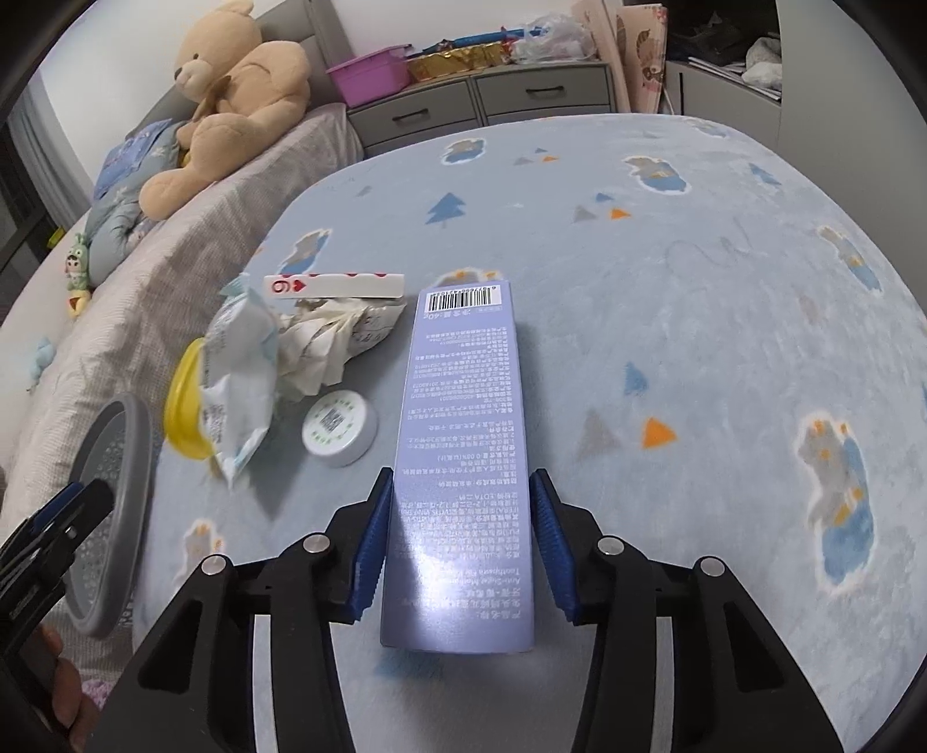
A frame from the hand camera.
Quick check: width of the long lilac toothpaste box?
About 4 cm
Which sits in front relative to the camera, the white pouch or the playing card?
The white pouch
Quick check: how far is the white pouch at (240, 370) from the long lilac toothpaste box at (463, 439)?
About 11 cm
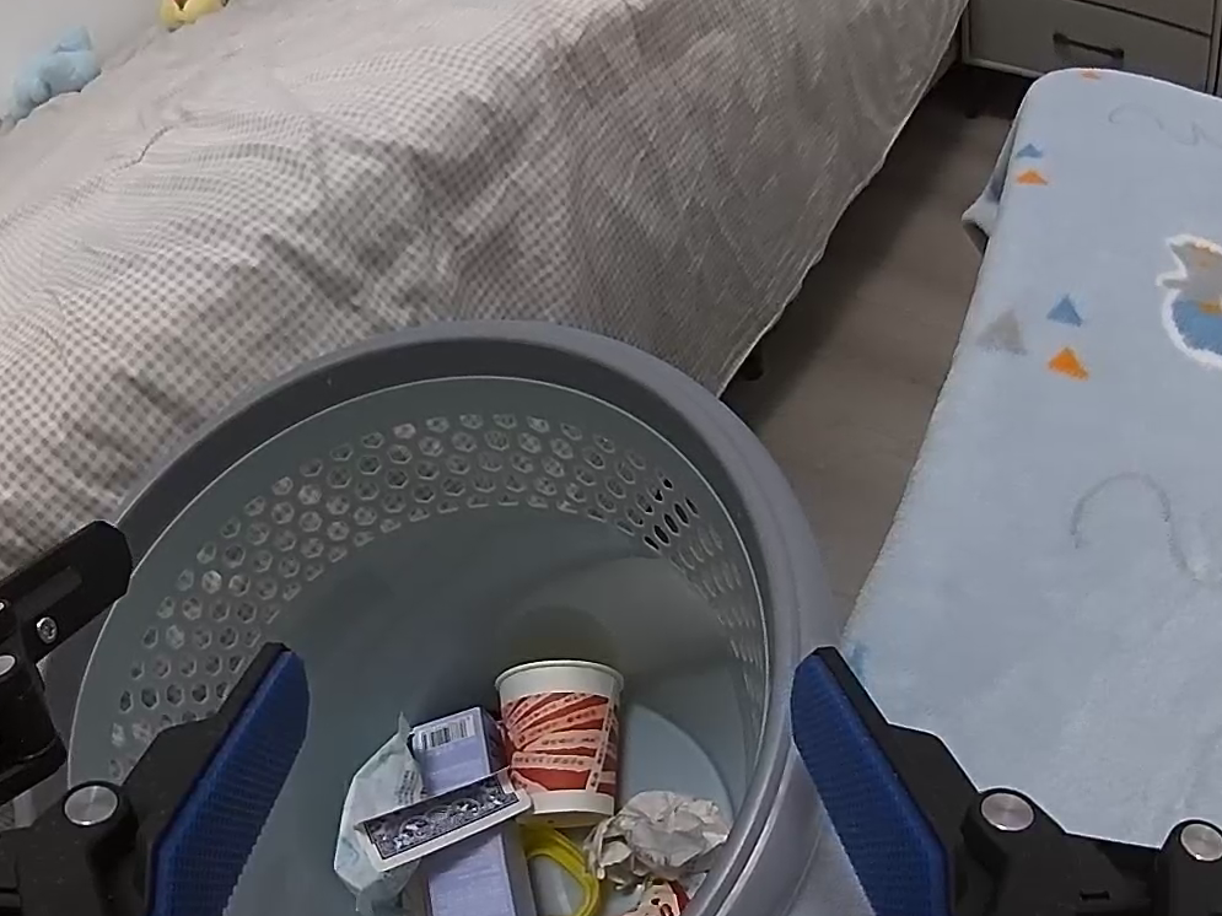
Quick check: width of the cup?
About 6 cm
